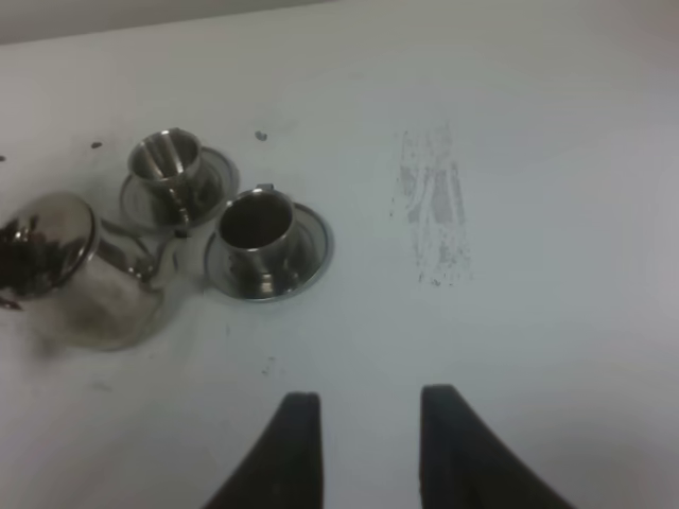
how far between pixel <129, 490> and pixel <589, 239>
Measure in centimetres. Spell it out.
Forty-one centimetres
Please tell me the depth of pixel <264, 65> as seen from the camera. Measure in centimetres. Spell it out.
Sixty-four centimetres
Not the pixel distance, the real one: how far is pixel <54, 118> from pixel <295, 322> (centimetres)? Spell it out.
Thirty-six centimetres
